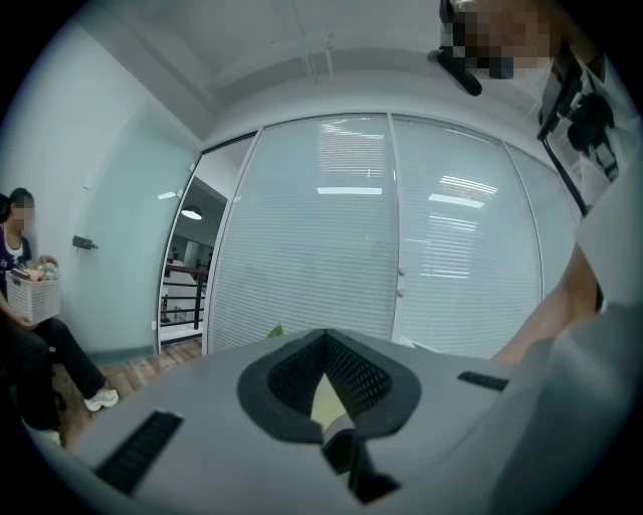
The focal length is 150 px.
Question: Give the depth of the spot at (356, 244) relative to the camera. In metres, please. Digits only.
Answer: 0.677

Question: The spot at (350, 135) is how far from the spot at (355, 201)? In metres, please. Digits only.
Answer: 0.501

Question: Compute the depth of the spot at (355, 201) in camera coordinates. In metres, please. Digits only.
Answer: 0.714

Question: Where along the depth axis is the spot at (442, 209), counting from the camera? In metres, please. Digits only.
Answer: 0.614

